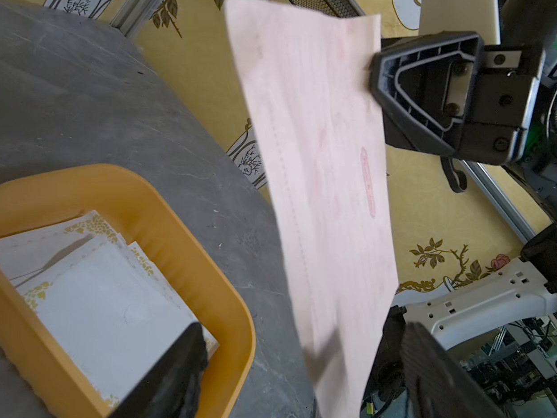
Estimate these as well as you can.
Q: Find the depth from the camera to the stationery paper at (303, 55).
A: 4 inches.
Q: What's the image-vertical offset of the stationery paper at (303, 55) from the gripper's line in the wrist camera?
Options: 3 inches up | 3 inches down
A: 3 inches up
